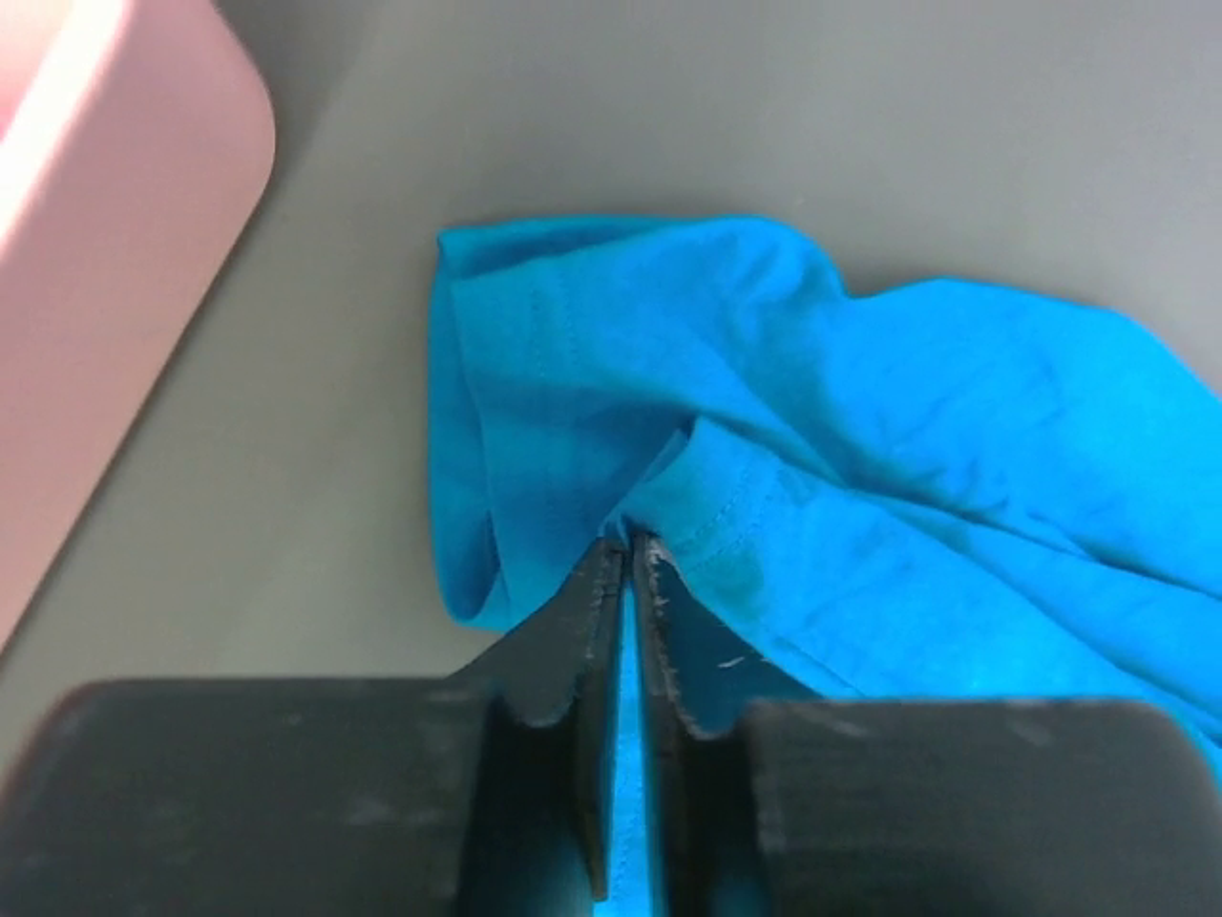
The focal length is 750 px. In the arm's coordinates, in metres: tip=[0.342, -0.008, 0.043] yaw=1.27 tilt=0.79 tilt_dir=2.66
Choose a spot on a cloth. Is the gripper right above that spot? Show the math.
Cloth: pixel (940, 488)
Spot straight below the gripper: (605, 530)
Error right in the picture ≈ 0.078 m
Error up in the picture ≈ 0.009 m
Picture right, in the arm's axes = (cos(yaw), sin(yaw)) = (cos(1.27), sin(1.27)) = (0.296, 0.955)
Picture up, in the arm's axes = (-sin(yaw), cos(yaw)) = (-0.955, 0.296)
Move = error right × picture right + error up × picture up = 0.078 × (0.296, 0.955) + 0.009 × (-0.955, 0.296) = (0.014, 0.077) m
New position = tip + move = (0.342, -0.008) + (0.014, 0.077) = (0.356, 0.069) m
Length of the move = √(0.014² + 0.077²) = 0.078 m
Lined up (within 0.02 m)? 0.078 ≥ 0.02, so no
